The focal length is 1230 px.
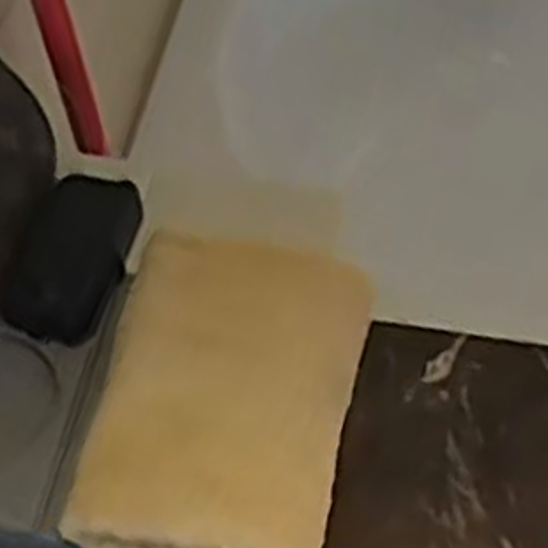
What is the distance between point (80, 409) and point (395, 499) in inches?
8.63

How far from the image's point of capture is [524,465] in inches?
30.33

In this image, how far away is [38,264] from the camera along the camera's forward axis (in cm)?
66.2

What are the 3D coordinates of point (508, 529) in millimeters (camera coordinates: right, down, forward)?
(139, 152, 730)

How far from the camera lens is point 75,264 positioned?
0.663 meters

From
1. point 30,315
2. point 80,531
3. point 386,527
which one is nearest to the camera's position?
point 80,531

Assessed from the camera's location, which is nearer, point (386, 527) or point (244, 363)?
point (244, 363)

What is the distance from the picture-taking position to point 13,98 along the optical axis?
2.325 ft

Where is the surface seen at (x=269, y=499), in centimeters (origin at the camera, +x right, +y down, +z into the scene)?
(-0.2, 10.1, 54.8)

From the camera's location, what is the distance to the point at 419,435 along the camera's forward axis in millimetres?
780

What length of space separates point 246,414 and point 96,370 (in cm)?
8.7

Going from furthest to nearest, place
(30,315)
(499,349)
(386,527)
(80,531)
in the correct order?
(499,349)
(386,527)
(30,315)
(80,531)

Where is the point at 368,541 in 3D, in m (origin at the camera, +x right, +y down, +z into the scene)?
(0.055, 0.156, 0.712)

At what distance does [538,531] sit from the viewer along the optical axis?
73.3cm

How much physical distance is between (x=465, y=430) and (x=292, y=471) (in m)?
0.242

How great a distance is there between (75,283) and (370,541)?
0.228 m

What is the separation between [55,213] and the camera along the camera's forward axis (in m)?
0.695

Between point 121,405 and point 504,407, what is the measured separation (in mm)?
317

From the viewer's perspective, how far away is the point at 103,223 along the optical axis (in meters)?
0.694

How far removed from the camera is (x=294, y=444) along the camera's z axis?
1.902 ft

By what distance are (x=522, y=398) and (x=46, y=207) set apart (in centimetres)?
33.2

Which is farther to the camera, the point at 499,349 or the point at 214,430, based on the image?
the point at 499,349
